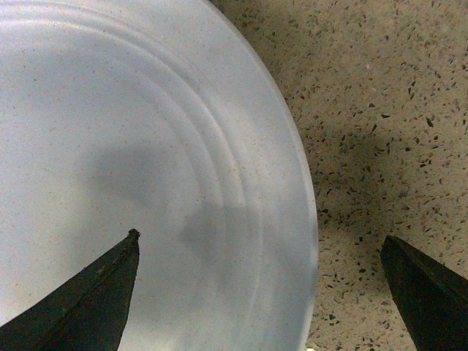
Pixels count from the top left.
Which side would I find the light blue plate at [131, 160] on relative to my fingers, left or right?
Left

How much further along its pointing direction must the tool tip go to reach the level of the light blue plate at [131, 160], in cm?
3.1 cm

